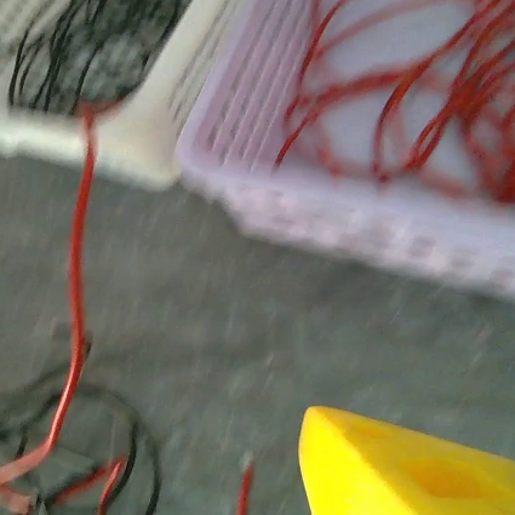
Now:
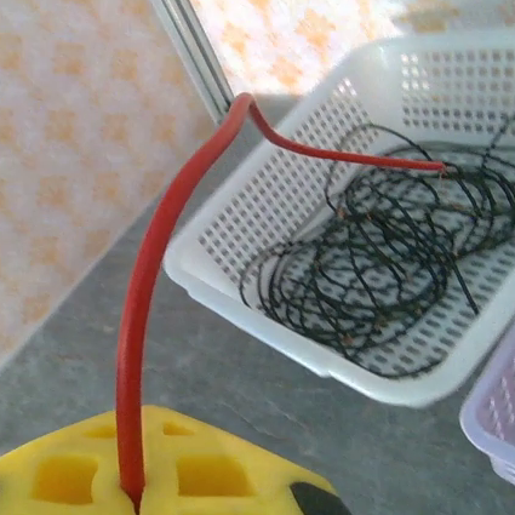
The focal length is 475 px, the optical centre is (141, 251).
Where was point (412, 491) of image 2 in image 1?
[170, 276]
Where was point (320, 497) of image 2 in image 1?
on the gripper
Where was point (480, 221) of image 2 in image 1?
out of view
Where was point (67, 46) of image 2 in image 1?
out of view
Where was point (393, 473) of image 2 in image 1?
[151, 263]
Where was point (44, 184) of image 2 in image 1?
out of view
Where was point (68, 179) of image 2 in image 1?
out of view
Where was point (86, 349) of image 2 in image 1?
out of view
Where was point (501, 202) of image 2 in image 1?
out of view
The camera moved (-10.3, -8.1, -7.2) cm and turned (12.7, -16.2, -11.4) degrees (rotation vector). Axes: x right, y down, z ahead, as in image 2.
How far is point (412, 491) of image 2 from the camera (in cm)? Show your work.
In image 1: (170, 276)
Lens distortion: small
Corrected for the turn = (170, 276) rotated by (-12.7, 16.2, 11.4) degrees = (297, 410)
Parallax in x = 297 - 412 = -115 px
Pixels from centre = 297 - 141 = 156 px
Depth = (focal length × move right - pixels from centre × move ahead) / parallax = (475 × (-10.3) - 156 × (-7.2)) / (-115) = (-4892.5 - (-1123.2)) / (-115) = -3769.3 / (-115) = 32.8 cm
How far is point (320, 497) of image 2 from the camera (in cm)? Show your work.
In image 1: it moves with the camera, so can't triangulate
Estimated depth ≈ 6.0 cm
